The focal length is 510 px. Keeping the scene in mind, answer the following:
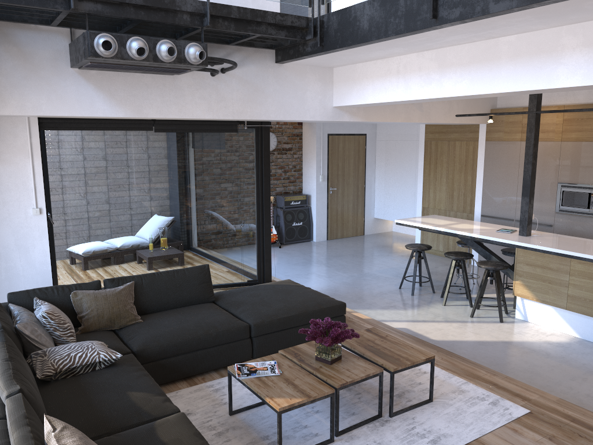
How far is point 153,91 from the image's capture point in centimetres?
496

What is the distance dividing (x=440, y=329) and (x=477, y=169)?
139 inches

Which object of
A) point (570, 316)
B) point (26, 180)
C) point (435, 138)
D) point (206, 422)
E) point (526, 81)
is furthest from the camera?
point (435, 138)

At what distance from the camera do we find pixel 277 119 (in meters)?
5.77

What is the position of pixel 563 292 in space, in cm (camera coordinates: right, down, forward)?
(277, 64, 534)

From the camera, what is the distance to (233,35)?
4964 millimetres

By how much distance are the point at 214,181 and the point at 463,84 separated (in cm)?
307

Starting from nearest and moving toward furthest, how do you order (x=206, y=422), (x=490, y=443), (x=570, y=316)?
(x=490, y=443) → (x=206, y=422) → (x=570, y=316)

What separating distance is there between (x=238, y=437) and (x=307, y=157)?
24.7 feet

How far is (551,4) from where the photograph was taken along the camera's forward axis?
10.5 feet

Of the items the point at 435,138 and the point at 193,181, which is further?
the point at 435,138

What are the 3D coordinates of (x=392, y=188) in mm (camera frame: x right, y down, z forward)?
(1962, -855, 10511)

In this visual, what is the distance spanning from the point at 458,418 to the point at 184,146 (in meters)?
4.23

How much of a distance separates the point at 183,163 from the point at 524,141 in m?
4.84

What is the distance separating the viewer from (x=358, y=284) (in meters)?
7.31

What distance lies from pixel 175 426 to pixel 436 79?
3802 mm

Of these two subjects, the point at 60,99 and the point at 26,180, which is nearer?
the point at 60,99

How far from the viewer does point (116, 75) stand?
15.6ft

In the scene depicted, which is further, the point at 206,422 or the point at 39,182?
the point at 39,182

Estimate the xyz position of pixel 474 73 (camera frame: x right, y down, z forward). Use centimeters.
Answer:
(156, -137, 449)

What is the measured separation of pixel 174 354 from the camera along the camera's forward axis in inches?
153

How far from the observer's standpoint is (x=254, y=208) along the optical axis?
21.2ft

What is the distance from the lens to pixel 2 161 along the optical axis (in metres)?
4.69
